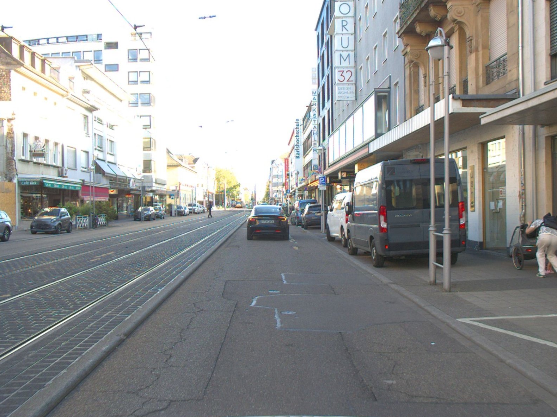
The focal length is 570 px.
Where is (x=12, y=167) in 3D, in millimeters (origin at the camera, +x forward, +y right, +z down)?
(37657, -17676, -2590)

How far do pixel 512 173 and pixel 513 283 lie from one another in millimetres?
5442

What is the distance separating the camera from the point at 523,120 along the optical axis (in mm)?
12825

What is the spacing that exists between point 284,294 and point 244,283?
128 cm

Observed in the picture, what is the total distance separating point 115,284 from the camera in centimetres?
1031

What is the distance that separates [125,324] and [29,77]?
1505 inches

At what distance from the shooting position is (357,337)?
21.7 ft

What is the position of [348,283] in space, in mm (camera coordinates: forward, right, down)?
(11223, 1378, 1407)

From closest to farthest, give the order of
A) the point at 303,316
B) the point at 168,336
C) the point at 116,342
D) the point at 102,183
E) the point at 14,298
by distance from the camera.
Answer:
the point at 116,342 < the point at 168,336 < the point at 303,316 < the point at 14,298 < the point at 102,183

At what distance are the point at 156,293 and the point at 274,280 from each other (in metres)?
3.07

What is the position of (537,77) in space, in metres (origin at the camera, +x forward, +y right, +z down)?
(13.73, 6.25, -3.00)

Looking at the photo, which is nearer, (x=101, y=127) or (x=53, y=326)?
(x=53, y=326)

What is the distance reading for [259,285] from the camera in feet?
35.3

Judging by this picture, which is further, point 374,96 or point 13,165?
point 13,165

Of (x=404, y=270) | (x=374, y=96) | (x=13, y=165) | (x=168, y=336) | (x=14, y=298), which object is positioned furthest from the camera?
(x=13, y=165)

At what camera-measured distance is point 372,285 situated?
35.6ft

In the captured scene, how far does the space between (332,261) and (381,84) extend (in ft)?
58.1

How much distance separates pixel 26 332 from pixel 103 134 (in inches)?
2218

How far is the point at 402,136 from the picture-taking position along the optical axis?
20340mm

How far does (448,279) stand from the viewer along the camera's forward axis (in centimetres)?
989

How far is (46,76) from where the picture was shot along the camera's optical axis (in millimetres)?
44814

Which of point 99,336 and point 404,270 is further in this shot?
point 404,270

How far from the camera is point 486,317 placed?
7588 mm
